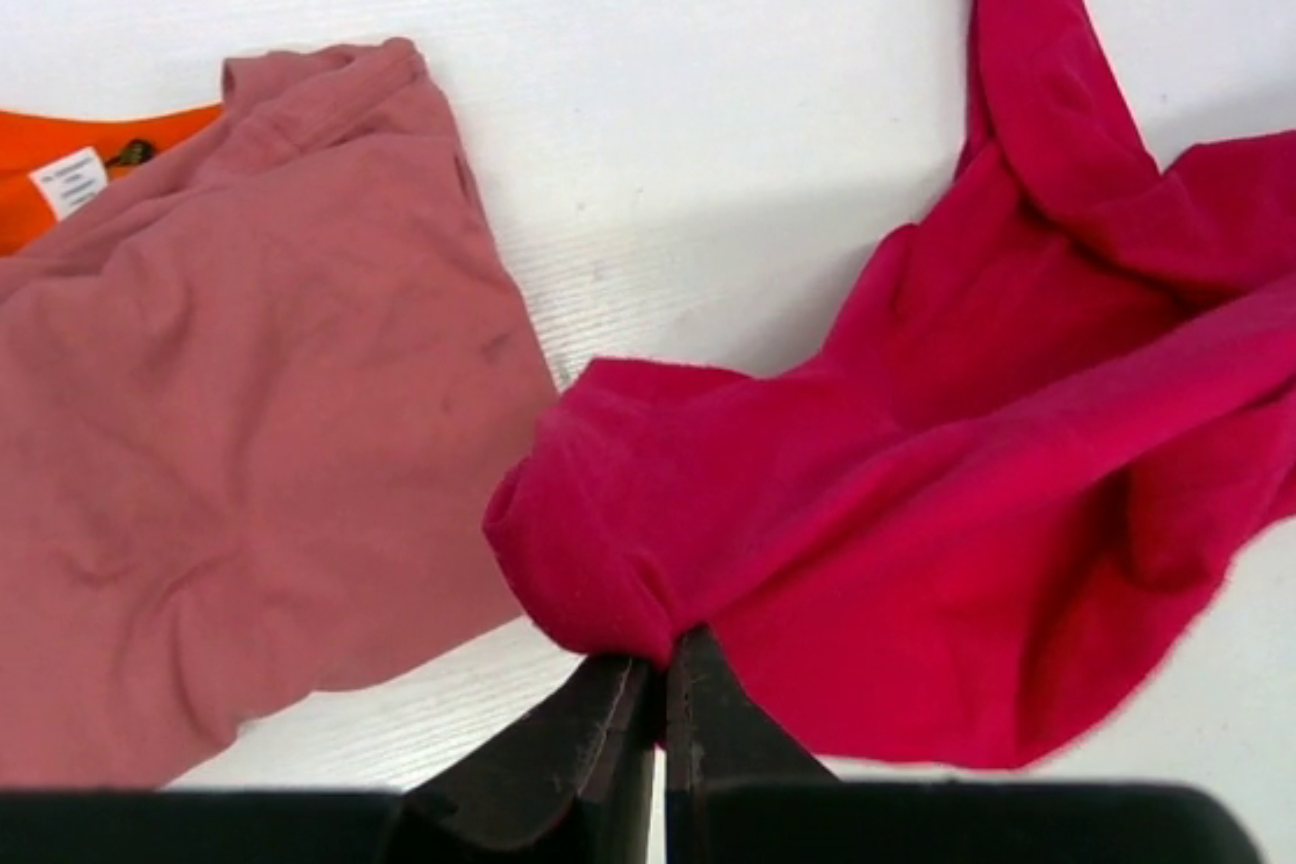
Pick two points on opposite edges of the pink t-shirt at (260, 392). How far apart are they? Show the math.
Real size ≈ 24.4 cm
Endpoints: (260, 59), (260, 714)
Size in the image = 714 − 59 = 655 px
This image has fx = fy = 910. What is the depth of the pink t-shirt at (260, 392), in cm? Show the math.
Distance = focal length × real size / size in the image = 910 × 24.4 / 655 = 33.9 cm
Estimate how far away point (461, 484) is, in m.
0.35
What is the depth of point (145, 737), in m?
0.33
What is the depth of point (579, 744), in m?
0.09
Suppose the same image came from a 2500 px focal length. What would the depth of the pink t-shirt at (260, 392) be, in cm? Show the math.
Distance = focal length × real size / size in the image = 2500 × 24.4 / 655 = 93.1 cm
